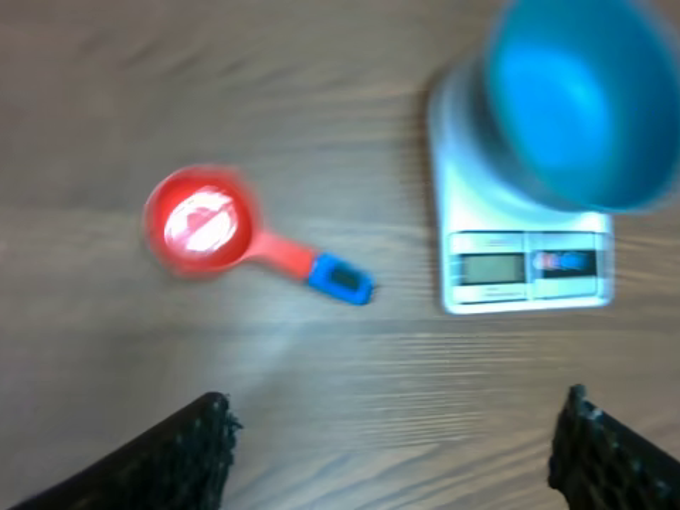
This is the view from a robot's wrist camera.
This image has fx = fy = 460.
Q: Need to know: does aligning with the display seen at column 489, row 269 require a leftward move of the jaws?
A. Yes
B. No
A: B. No
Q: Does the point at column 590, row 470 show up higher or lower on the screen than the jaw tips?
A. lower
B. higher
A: A. lower
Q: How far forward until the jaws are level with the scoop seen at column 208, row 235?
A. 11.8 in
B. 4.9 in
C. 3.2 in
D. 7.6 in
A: D. 7.6 in
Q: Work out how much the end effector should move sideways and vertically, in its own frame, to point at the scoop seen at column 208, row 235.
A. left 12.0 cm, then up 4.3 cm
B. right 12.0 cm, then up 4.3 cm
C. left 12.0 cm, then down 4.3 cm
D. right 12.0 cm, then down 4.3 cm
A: C. left 12.0 cm, then down 4.3 cm
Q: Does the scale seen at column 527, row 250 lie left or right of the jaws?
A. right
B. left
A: A. right
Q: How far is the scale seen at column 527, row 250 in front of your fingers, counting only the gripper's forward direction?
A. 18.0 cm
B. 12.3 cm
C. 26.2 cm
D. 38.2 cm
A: C. 26.2 cm
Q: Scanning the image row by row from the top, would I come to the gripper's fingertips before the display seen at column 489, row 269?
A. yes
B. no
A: B. no
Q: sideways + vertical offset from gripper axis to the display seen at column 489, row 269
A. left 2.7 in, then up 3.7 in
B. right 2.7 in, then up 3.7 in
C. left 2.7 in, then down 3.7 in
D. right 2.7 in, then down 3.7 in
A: D. right 2.7 in, then down 3.7 in
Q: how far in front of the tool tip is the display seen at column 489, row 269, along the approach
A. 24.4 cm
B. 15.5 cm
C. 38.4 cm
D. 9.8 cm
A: A. 24.4 cm
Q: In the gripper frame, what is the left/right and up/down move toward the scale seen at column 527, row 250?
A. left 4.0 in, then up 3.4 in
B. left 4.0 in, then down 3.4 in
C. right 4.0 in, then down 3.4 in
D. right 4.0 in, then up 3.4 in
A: C. right 4.0 in, then down 3.4 in
